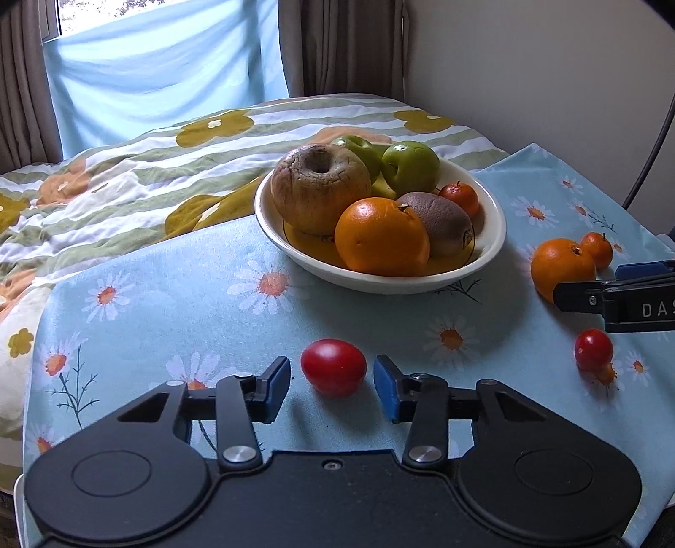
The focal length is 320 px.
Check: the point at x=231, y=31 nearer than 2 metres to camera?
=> Yes.
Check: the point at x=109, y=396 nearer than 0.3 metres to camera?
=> Yes.
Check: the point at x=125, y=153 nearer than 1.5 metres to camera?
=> Yes.
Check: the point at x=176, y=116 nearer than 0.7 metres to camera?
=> No.
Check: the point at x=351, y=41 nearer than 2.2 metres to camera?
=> Yes.
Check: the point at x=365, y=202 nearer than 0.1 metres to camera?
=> No.
